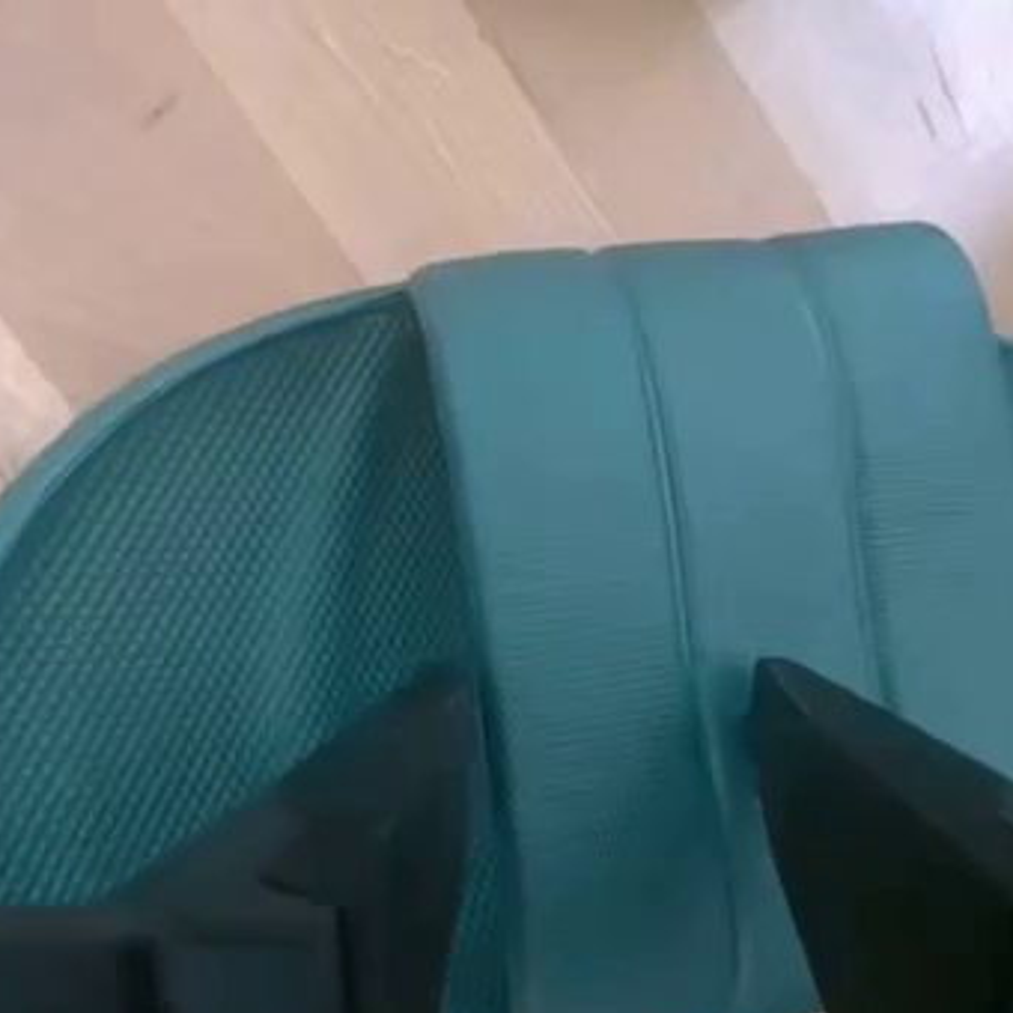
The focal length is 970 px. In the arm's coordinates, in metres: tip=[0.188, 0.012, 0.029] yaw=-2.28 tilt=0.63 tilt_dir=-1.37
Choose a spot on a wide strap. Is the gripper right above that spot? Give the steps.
Wide strap: pixel (728, 412)
Where the gripper would land: (642, 694)
Offset right in the picture ≈ 0.009 m
Offset up in the picture ≈ 0.033 m
Picture right, in the arm's axes = (cos(yaw), sin(yaw)) = (cos(-2.28), sin(-2.28)) = (-0.651, -0.759)
Picture up, in the arm's axes = (-sin(yaw), cos(yaw)) = (0.759, -0.651)
Move = offset right · picture right + offset up · picture up = 0.009 · (-0.651, -0.759) + 0.033 · (0.759, -0.651) = (0.019, -0.028) m
Goal = tip + move = (0.188, 0.012) + (0.019, -0.028) = (0.207, -0.016) m
Distance to move = √(0.019² + (-0.028)²) = 0.034 m
Lined up (within 0.02 m)? 0.034 ≥ 0.02, so no
